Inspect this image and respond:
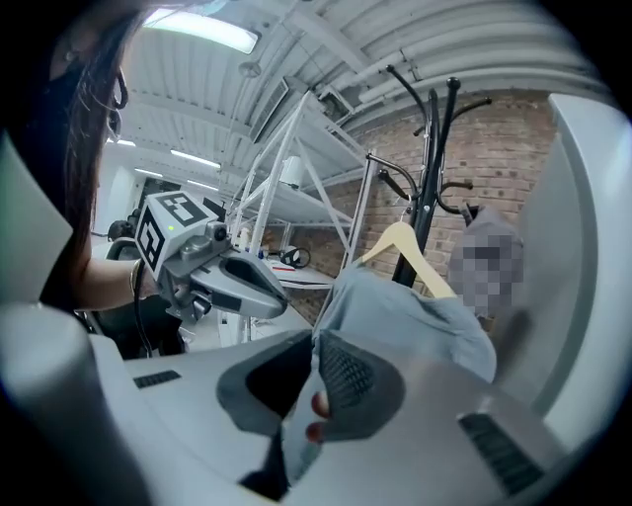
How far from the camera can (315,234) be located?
4.646 feet

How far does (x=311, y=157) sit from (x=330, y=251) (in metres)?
0.753

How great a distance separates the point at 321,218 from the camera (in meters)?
1.136

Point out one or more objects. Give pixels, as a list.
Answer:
- hanger [401,243]
- garment [405,316]

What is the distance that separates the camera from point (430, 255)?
65.6cm

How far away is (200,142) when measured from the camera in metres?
2.358

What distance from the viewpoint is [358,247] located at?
100.6cm

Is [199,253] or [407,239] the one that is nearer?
[199,253]

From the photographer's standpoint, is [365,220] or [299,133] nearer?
[299,133]

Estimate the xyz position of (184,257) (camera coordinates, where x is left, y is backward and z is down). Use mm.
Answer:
(139, -125, 5)

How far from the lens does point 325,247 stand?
127.2cm

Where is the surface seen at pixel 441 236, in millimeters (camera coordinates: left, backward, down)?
(-625, -621, -83)

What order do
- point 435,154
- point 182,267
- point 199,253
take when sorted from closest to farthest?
point 182,267
point 199,253
point 435,154

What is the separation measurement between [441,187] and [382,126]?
1209 mm

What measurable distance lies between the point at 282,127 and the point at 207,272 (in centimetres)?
96.9

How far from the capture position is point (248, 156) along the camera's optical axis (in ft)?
9.311

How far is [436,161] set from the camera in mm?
259

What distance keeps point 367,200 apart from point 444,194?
1.651ft
